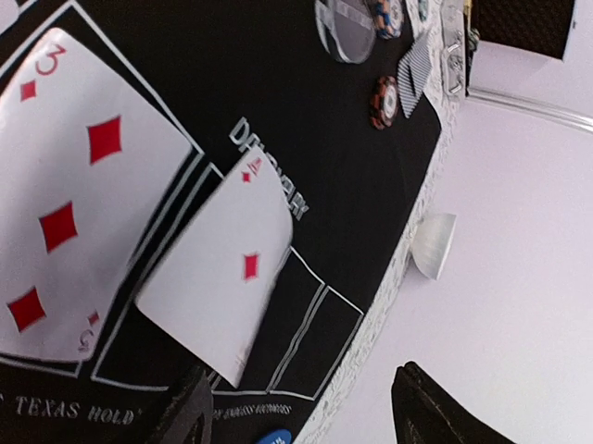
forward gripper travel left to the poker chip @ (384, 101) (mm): 173
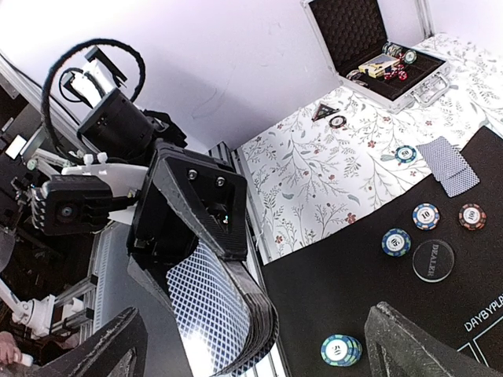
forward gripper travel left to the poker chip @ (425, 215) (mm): 220
